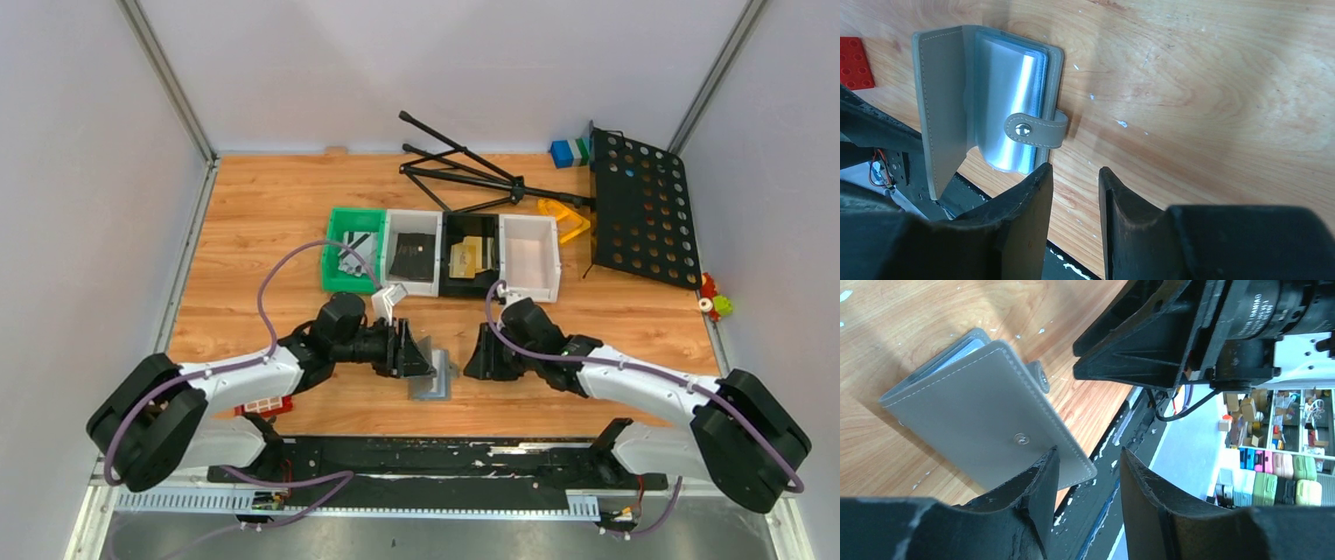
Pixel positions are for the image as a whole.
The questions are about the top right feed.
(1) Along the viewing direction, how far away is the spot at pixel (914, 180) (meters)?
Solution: 0.355 meters.
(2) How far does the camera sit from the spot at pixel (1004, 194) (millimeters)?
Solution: 99 millimeters.
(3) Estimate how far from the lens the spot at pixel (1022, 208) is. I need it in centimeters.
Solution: 8.4 centimeters.
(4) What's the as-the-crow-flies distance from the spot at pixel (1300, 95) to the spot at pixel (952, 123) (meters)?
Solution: 0.192 meters.
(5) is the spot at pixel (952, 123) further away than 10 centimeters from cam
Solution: Yes.
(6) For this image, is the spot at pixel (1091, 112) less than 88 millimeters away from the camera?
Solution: No.
